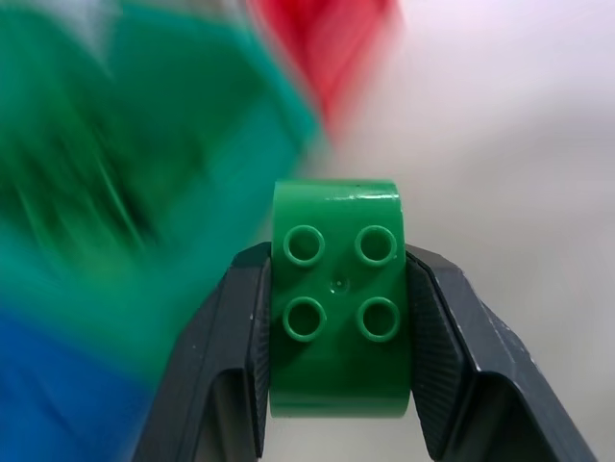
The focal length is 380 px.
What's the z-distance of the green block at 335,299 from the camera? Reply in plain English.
The green block at 335,299 sits about 8.0 centimetres away.

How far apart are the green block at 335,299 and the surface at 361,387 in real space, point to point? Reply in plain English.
roughly 1.9 centimetres

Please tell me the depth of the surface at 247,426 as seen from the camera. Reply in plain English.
Its depth is about 6.2 centimetres.

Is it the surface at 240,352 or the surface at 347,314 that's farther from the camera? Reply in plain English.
Farther: the surface at 347,314

